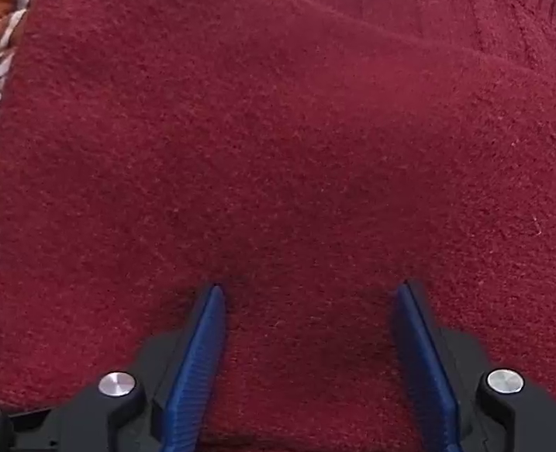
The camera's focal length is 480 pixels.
When the spot at 533,199 and the spot at 230,419 are compared by distance to the camera, the closer is the spot at 230,419.
From the viewpoint of this photo, the spot at 504,0 is 190 millimeters away.
Of the spot at 187,402 and the spot at 150,51, the camera is farther from the spot at 150,51.
The real-world distance between the spot at 187,402 and the spot at 167,108 is approximately 85 millimeters.
The range from the camera to the spot at 167,108 is 135 millimeters.
By my estimate, the spot at 325,315 is 120 millimeters from the camera.
